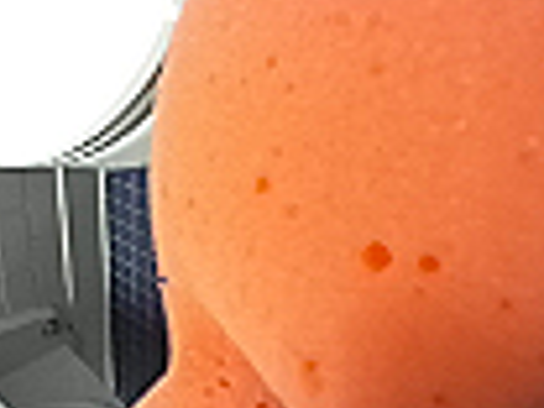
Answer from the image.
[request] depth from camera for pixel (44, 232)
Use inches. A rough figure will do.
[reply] 40 in.
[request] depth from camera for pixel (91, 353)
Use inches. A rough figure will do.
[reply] 49 in.
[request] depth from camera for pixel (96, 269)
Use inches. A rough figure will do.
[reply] 46 in.
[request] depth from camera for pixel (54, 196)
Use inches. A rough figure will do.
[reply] 40 in.
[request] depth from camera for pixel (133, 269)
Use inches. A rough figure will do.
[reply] 44 in.
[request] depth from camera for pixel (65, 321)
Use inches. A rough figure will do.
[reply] 45 in.
